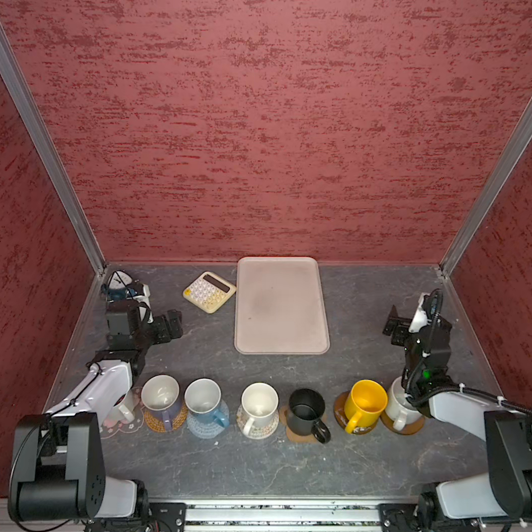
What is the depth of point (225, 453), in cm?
85.3
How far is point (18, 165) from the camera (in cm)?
86.0
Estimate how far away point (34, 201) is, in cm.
92.7
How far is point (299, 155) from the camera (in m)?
0.96
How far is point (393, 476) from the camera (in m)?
0.82
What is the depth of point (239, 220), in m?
1.12
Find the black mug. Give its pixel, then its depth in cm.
(305, 406), 90.1 cm
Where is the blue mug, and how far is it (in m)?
(202, 396), 0.887 m
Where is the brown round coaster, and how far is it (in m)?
(410, 428), 0.876 m
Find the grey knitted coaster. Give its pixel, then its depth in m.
(212, 430), 0.883 m
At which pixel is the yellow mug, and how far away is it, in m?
(365, 402), 0.900 m
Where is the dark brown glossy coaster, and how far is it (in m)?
(339, 408), 0.915 m
